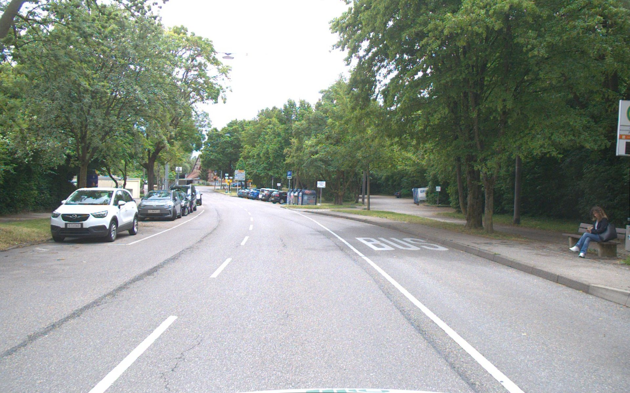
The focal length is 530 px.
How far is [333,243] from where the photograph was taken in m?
16.3

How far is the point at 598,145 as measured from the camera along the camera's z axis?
16.9 metres

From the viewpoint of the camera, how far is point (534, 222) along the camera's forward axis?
2804 cm

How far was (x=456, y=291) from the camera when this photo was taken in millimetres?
8558

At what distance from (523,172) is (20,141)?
90.4 feet

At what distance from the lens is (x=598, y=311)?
719 cm

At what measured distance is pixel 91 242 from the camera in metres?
15.9

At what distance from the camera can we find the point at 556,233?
71.8ft

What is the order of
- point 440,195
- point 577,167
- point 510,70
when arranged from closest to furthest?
1. point 510,70
2. point 577,167
3. point 440,195

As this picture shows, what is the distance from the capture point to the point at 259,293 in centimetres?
809

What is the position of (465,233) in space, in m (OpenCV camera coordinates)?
(5.39, 1.43, 19.62)

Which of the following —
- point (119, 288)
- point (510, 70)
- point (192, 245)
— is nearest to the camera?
point (119, 288)

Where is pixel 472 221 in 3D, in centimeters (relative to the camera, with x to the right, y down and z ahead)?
(643, 112, 2237)

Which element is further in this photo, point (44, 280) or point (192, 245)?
point (192, 245)

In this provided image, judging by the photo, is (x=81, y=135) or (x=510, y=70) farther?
(x=81, y=135)

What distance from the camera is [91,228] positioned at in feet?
50.1

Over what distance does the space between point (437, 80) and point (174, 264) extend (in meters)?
11.6

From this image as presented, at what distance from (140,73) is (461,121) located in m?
13.7

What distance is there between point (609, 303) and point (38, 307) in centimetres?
804

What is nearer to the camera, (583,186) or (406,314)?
(406,314)

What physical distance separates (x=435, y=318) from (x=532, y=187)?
89.1 ft

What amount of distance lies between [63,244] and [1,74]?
5.12 metres

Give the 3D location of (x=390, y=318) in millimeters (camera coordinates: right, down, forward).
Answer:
(882, 1489, 6591)
